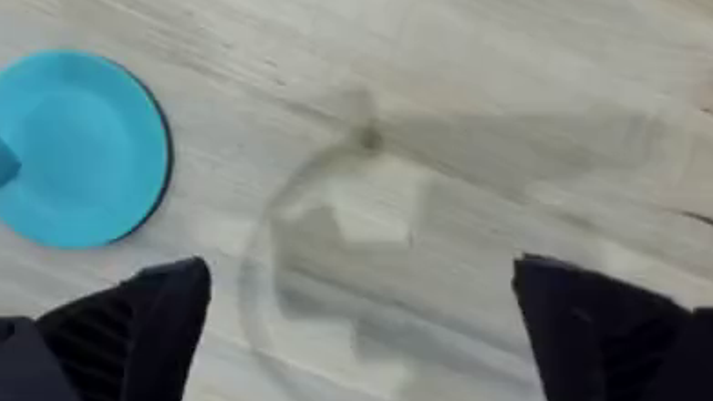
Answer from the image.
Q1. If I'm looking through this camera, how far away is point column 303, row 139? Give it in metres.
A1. Estimated at 0.399 metres.

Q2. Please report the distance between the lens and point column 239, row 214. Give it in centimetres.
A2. About 40.3 centimetres from the camera.

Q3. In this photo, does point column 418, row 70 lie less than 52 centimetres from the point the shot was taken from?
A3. Yes

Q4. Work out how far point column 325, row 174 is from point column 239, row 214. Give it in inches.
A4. Estimated: 2.3 inches.

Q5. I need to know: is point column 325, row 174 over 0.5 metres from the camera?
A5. No

